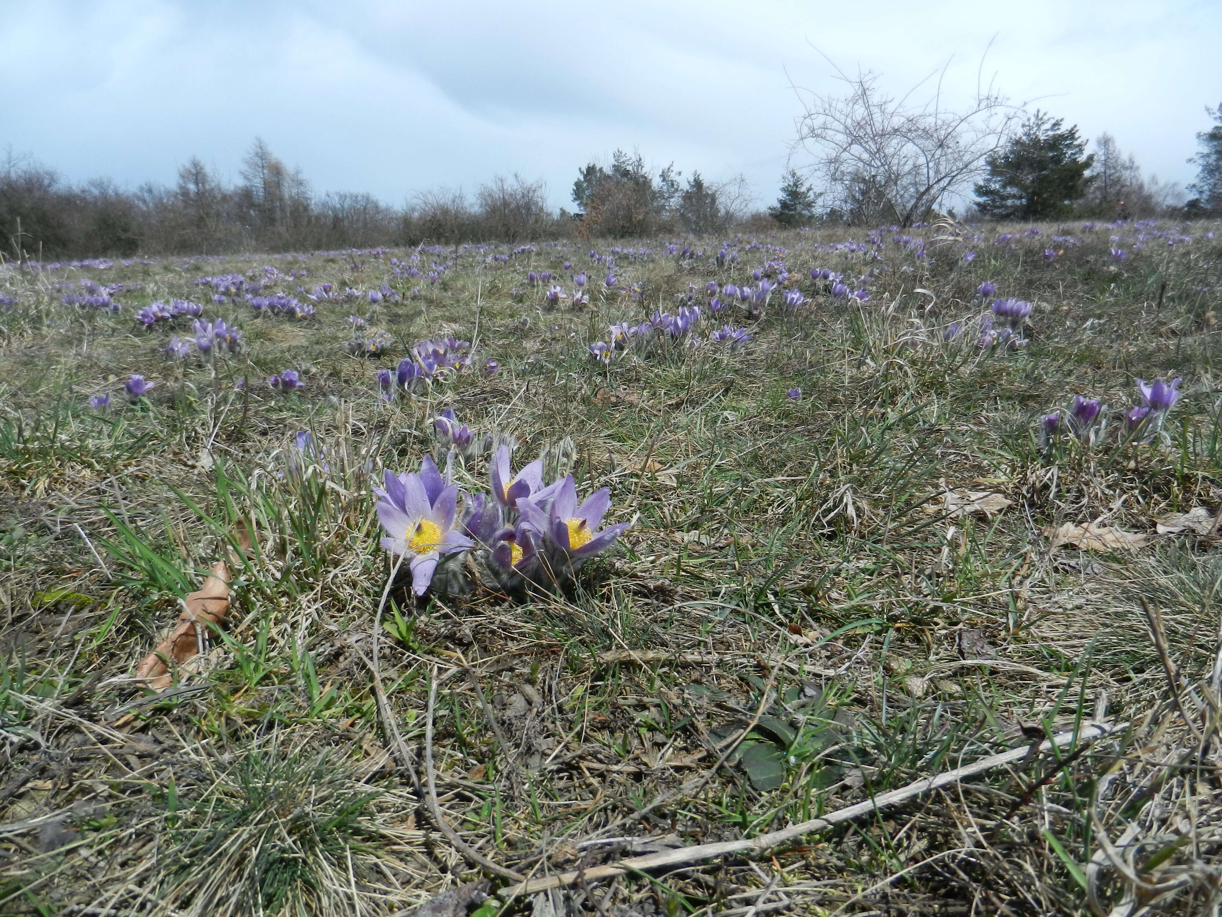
distance camera the dry oak leaf seen at x=187, y=629 15 inches
Can you tell how far the purple pasque flower seen at x=421, y=520 is from the camera? 16 inches
Based on this photo, what's the distance between the purple pasque flower seen at x=421, y=520 and the dry oak leaf seen at x=187, y=629? 5 inches
Which sits in front relative to the camera, the pasque flower cluster seen at x=493, y=524 or the long dry stick seen at x=804, y=827? The long dry stick
Report the point-to-point distance between the pasque flower cluster seen at x=493, y=524 and the long dry stick seen at x=804, y=827. 9 inches
What's the as-the-crow-flies distance from the surface at x=559, y=653 to the surface at x=875, y=675? 6 inches
In this photo, does the surface at x=214, y=663 lie less than 6 inches from the point the shot was taken from? No
